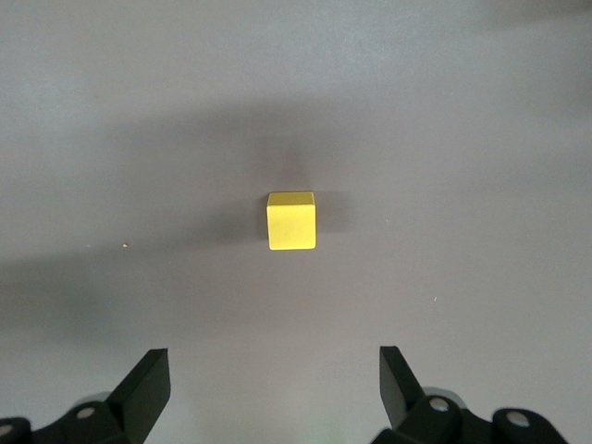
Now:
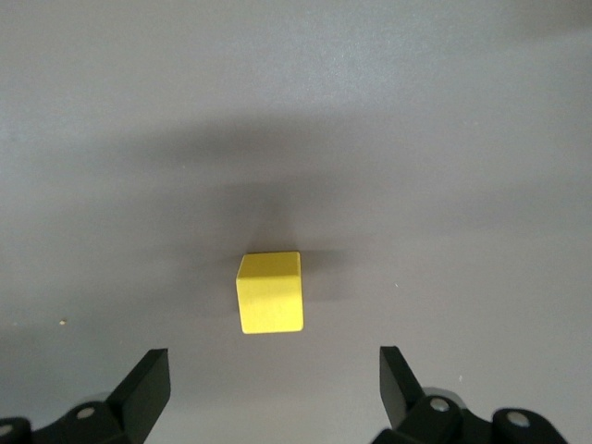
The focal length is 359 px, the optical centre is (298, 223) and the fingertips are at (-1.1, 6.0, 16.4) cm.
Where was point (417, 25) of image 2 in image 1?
[409, 16]
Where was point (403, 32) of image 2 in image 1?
[398, 21]
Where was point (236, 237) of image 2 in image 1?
[264, 178]
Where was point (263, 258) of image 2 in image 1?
[285, 195]
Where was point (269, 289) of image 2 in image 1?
[291, 215]
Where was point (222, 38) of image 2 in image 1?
[260, 21]
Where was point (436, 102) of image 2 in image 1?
[422, 76]
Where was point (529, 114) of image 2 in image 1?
[494, 87]
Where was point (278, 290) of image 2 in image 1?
[298, 216]
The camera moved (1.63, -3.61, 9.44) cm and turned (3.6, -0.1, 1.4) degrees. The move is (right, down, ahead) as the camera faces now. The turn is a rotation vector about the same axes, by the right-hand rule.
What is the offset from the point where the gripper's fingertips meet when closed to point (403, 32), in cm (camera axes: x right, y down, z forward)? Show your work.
Same point in image 1: (398, 21)
Lens distortion: small, but there's too little parallax to triangulate reliably
Depth by eye ≈ 26.3 cm
Right of the camera ≈ 7.8 cm
Down from the camera ≈ -14.1 cm
From the fingertips = (right, down, depth) - fingertips = (7.8, -14.1, 26.3) - (-1.1, 6.0, 16.4) = (8.9, -20.1, 9.9) cm
Between the fingers? no
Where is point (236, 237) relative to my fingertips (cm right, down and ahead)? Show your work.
Same point in image 1: (264, 178)
Lens distortion: small
With the camera's turn undone = (264, 178) rotated by (-3.6, 0.1, -1.4) degrees = (264, 202)
Shift in y = 202 - 237 = -35 px
Pixels from centre = 202 - 223 = -21 px
Depth = (focal length * move down - pixels from centre * move ahead) / shift = (359 * (-3.61) - (-21) * 9.44) / (-35) = (-1295.99 - (-198.24)) / (-35) = -1097.75 / (-35) = 31.4 cm
Right of the camera = (x - centre x) * depth / focal length = (236 - 298) * 31.4 / 359 = -5.4 cm
Down from the camera = (y - centre y) * depth / focal length = (237 - 223) * 31.4 / 359 = 1.2 cm
From the fingertips = (right, down, depth) - fingertips = (-5.4, 1.2, 31.4) - (-1.1, 6.0, 16.4) = (-4.3, -4.8, 15.0) cm
Between the fingers? no
